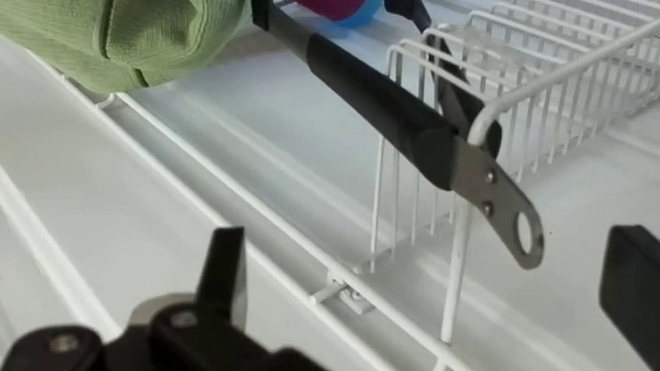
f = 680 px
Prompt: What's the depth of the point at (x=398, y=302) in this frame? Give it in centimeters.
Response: Approx. 29.9 centimeters.

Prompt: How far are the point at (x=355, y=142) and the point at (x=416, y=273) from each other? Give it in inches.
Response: Approx. 4.6 inches.

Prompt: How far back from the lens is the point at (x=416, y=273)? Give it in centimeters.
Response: Approx. 31.4 centimeters.

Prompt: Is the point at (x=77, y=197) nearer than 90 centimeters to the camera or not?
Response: Yes.

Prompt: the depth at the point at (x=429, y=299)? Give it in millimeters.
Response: Approx. 300 millimeters.

